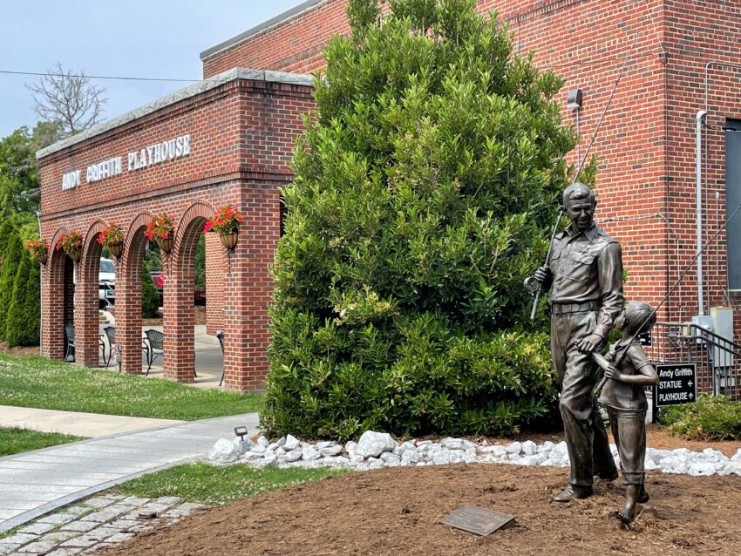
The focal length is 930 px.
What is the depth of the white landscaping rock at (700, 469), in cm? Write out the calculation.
Edges: (688, 472), (716, 472)
True span ~ 23.9 cm
Span in pixels = 716 - 688 = 28 px
Distance from the camera = focal length * true span / span in pixels = 930 * 23.9 / 28 = 793.8 cm
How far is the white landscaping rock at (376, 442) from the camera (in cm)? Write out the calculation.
Edges: (356, 444), (396, 444)
True span ~ 37.6 cm
Span in pixels = 396 - 356 = 40 px
Distance from the camera = focal length * true span / span in pixels = 930 * 37.6 / 40 = 874.2 cm
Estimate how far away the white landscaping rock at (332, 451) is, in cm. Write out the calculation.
Edges: (319, 452), (341, 449)
True span ~ 21.8 cm
Span in pixels = sqrt((341 - 319)**2 + (452 - 449)**2) = 22 px
Distance from the camera = focal length * true span / span in pixels = 930 * 21.8 / 22 = 921.5 cm
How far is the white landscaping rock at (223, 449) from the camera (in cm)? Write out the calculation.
Edges: (208, 453), (239, 453)
True span ~ 30.6 cm
Span in pixels = 239 - 208 = 31 px
Distance from the camera = focal length * true span / span in pixels = 930 * 30.6 / 31 = 918.0 cm
